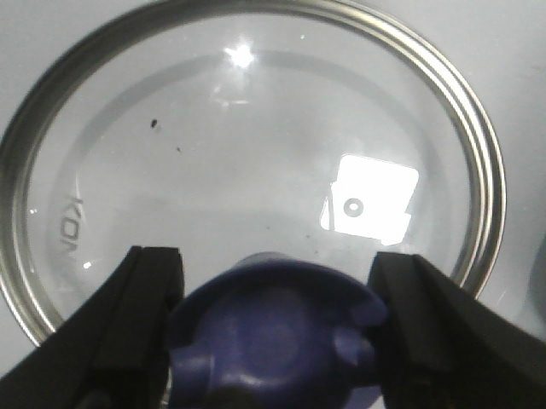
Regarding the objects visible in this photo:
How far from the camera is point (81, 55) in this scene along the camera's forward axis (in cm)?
13.4

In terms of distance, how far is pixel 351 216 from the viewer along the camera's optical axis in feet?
0.57

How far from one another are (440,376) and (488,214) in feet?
0.36

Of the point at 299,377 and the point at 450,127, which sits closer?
the point at 299,377

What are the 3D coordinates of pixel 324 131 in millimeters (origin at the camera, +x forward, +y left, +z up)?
(161, -20, 21)

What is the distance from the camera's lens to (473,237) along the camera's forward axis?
0.586 feet

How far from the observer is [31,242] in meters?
0.17

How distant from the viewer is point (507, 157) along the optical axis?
0.17 metres

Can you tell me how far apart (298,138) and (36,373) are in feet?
0.38

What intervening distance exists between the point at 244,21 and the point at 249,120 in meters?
0.03

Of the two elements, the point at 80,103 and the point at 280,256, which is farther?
the point at 280,256

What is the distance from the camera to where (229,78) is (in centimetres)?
14.8

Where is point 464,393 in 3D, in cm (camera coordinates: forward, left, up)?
(8.0, -3.6, -3.9)

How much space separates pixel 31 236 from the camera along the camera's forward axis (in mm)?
164

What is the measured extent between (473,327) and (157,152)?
0.390ft

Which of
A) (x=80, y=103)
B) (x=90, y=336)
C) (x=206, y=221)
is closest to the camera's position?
(x=90, y=336)

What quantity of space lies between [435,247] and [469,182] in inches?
1.22

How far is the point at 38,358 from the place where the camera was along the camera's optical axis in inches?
2.85

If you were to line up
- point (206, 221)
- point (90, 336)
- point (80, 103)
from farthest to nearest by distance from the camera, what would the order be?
point (206, 221) > point (80, 103) > point (90, 336)

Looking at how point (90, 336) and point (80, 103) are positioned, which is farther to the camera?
point (80, 103)

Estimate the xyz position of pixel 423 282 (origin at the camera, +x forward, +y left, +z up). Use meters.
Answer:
(0.101, -0.036, -0.023)

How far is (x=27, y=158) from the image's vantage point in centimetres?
14.8

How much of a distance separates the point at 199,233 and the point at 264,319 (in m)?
0.08
